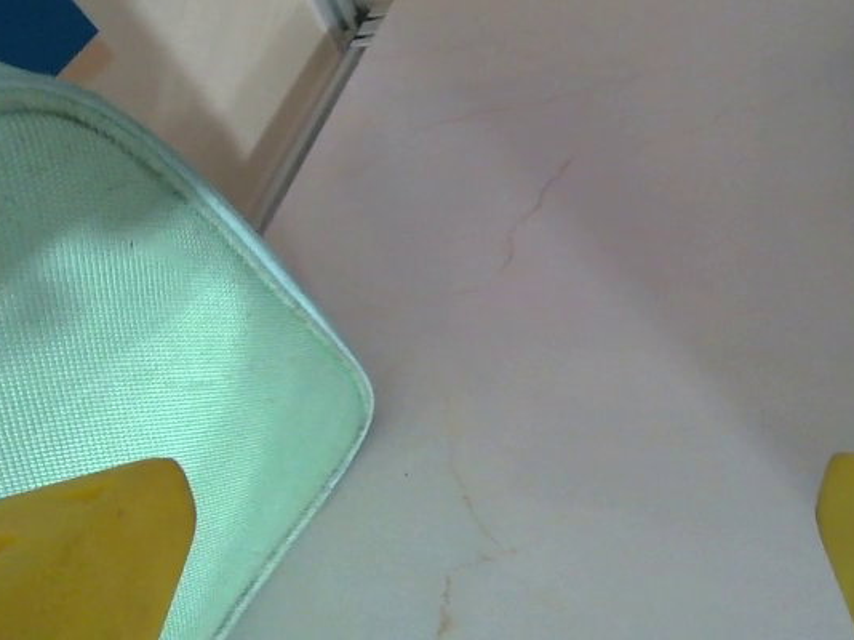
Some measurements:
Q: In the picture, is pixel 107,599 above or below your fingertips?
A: Below.
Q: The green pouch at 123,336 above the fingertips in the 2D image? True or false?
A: True.
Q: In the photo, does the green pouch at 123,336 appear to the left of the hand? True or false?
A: True.
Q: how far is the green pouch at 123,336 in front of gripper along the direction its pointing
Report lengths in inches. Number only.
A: 3
